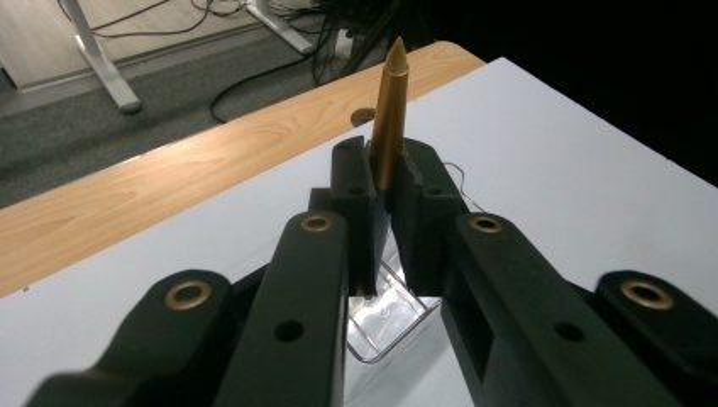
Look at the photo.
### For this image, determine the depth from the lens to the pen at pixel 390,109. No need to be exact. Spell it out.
Ninety-seven millimetres.

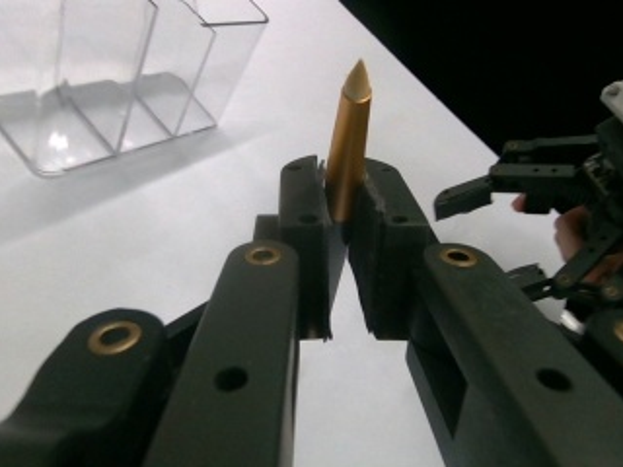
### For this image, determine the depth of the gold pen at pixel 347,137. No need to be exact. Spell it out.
Ninety-seven millimetres.

